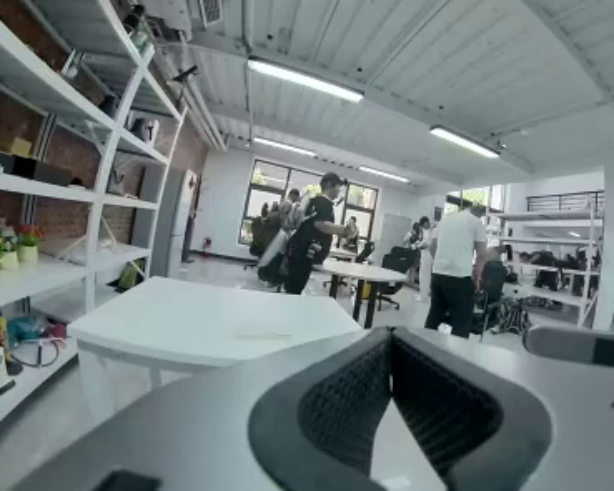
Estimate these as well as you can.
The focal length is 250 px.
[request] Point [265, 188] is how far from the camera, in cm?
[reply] 545.7 cm
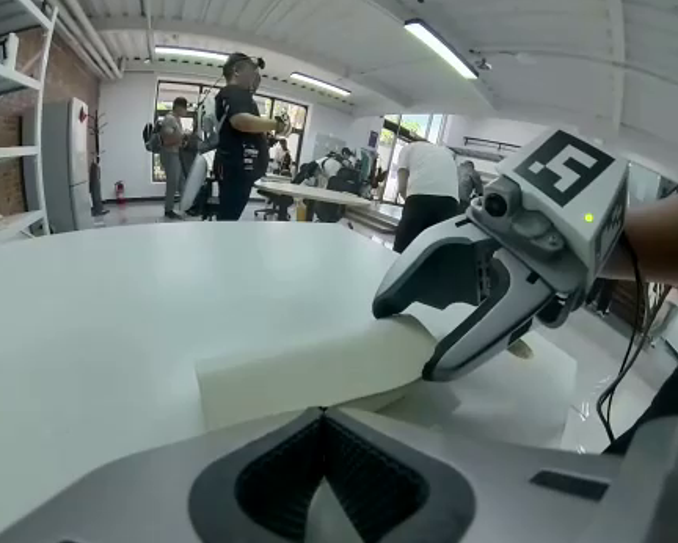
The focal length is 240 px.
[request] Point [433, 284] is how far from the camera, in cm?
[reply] 21.1 cm
